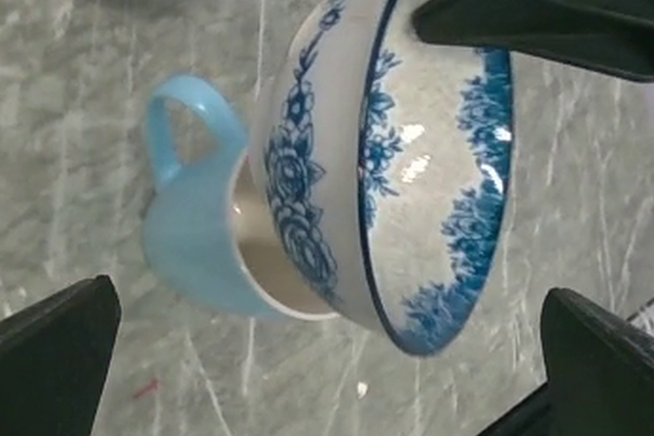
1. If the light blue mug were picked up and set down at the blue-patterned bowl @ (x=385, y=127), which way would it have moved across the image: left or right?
right
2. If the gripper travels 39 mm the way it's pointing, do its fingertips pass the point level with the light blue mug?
no
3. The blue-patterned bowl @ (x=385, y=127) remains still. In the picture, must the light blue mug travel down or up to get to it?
up
